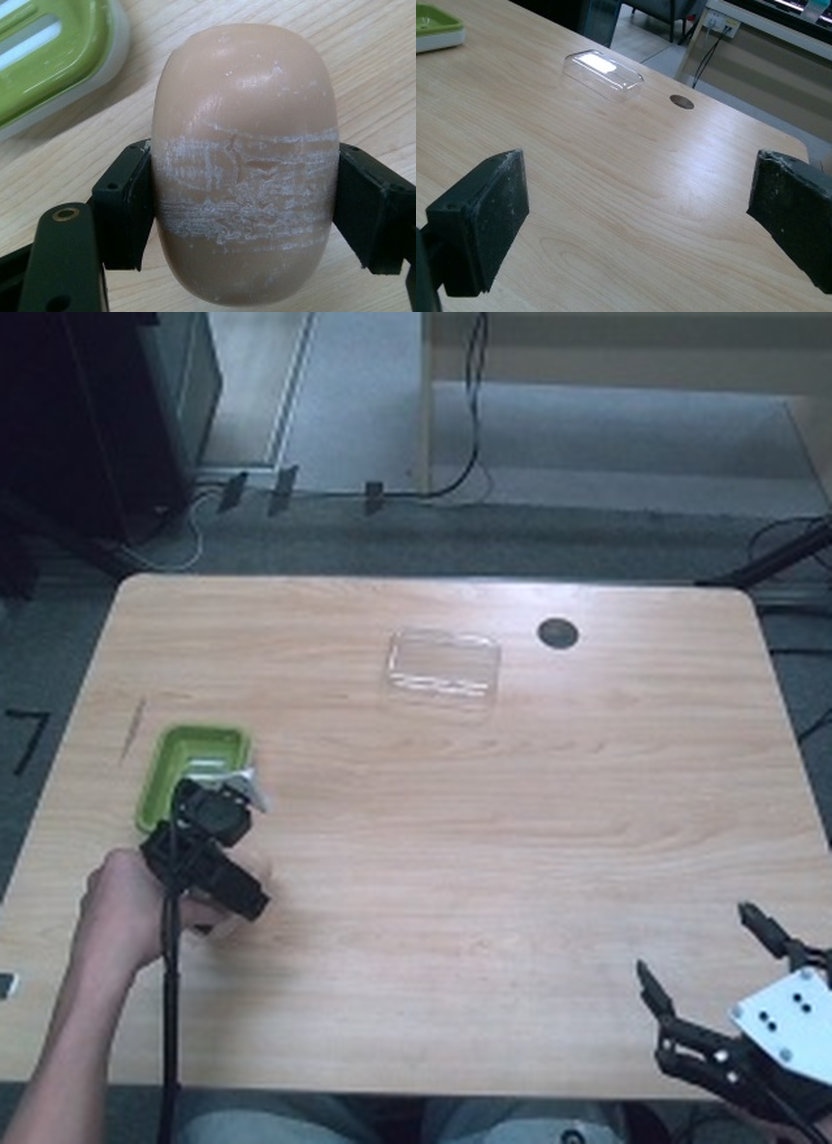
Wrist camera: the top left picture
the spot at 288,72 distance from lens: 6.4 centimeters
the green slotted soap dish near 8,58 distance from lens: 12.5 centimeters
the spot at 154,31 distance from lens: 12.6 centimeters
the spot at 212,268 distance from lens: 7.6 centimeters
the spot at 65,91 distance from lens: 10.4 centimeters
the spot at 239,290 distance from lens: 7.7 centimeters
